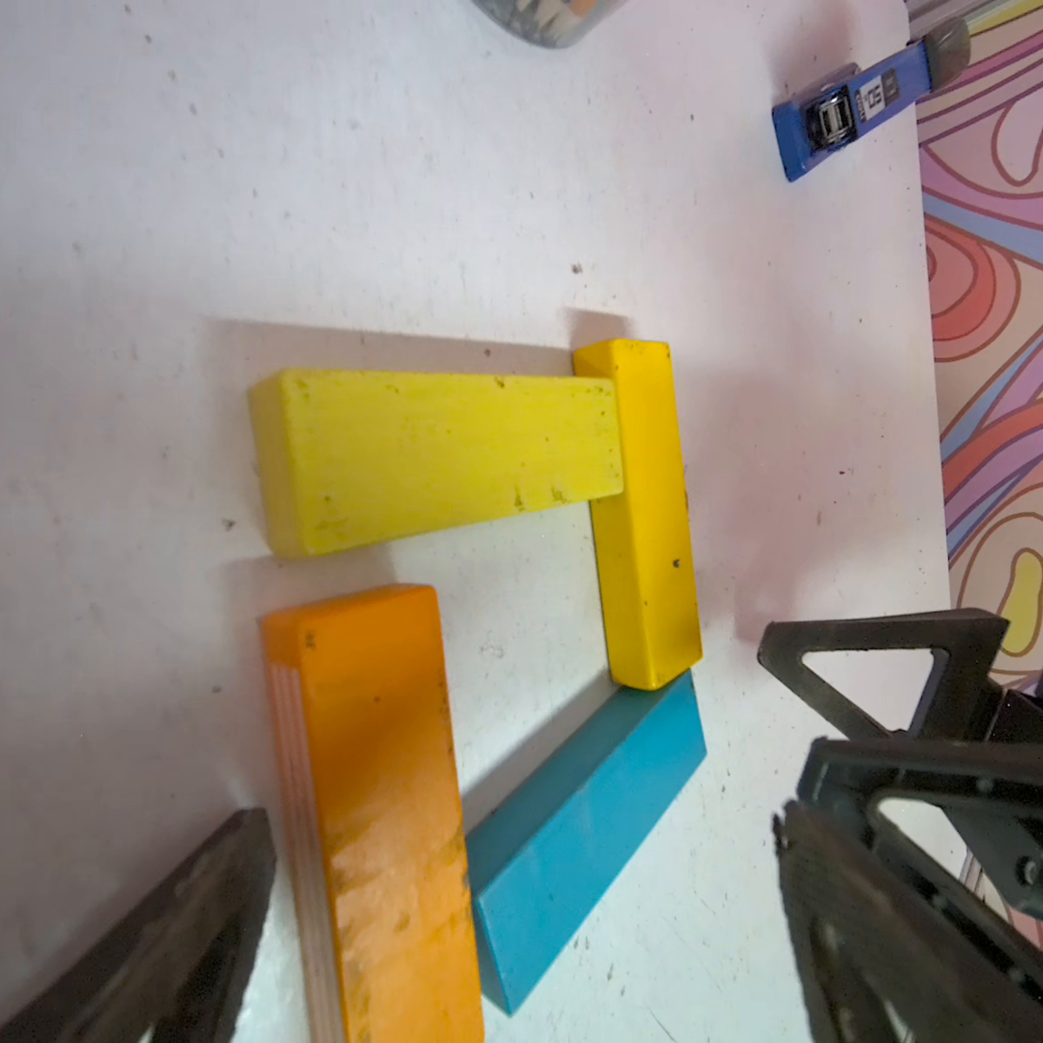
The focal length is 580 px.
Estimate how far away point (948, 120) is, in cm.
53.9
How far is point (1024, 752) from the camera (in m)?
0.122
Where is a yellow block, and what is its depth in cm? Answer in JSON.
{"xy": [387, 454], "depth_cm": 10.2}
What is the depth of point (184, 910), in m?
0.073
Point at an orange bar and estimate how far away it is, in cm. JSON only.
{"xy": [357, 675], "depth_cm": 9.9}
